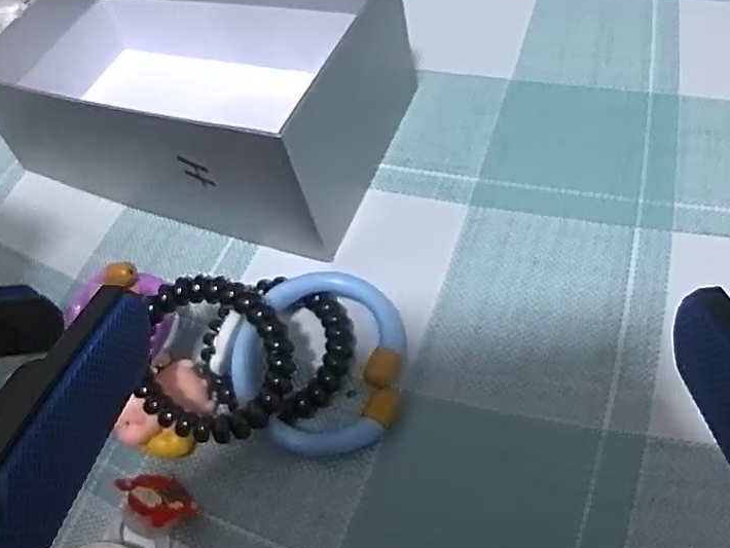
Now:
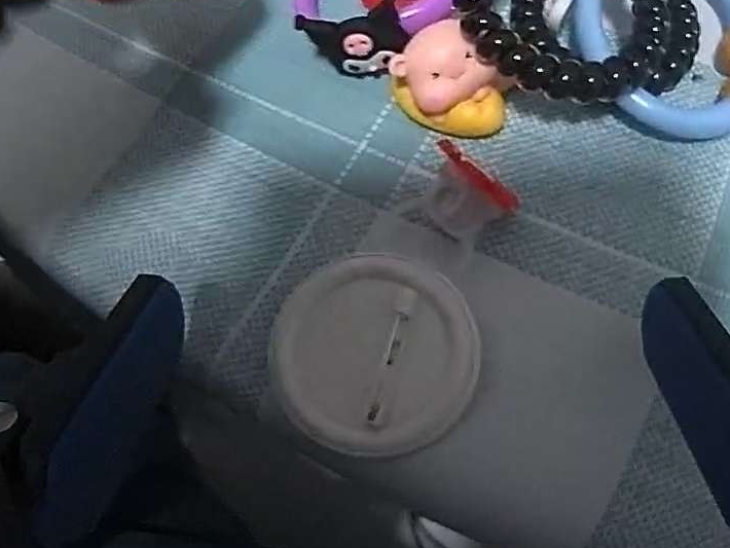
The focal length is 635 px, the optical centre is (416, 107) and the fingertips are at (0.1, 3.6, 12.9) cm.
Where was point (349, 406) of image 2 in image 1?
out of view
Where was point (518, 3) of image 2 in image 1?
[205, 345]
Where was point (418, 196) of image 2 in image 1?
[138, 501]
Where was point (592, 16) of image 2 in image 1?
[244, 363]
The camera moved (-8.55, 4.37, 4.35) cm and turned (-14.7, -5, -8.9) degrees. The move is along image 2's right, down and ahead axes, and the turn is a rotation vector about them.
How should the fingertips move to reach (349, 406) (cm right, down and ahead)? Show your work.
Same point in image 1: out of view, so can't triangulate
Estimated depth ≈ 11.6 cm
Right of the camera ≈ -1.4 cm
Down from the camera ≈ 6.0 cm
Offset = (right, down, depth) - fingertips = (-1.4, 6.0, 11.6) - (0.1, 3.6, 12.9) = (-1.5, 2.4, -1.3) cm
Is that point where the fingertips would close? no
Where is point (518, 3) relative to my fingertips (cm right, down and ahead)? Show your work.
Same point in image 1: (205, 345)
Lens distortion: too large to triangulate
Estimated depth ≈ 15.5 cm
Right of the camera = (x - centre x) × depth / focal length = (518 - 416) × 15.5 / 635 = 2.5 cm
Down from the camera = (y - centre y) × depth / focal length = (3 - 107) × 15.5 / 635 = -2.5 cm
Offset = (right, down, depth) - fingertips = (2.5, -2.5, 15.5) - (0.1, 3.6, 12.9) = (2.4, -6.1, 2.6) cm
Is that point where the fingertips would close? no
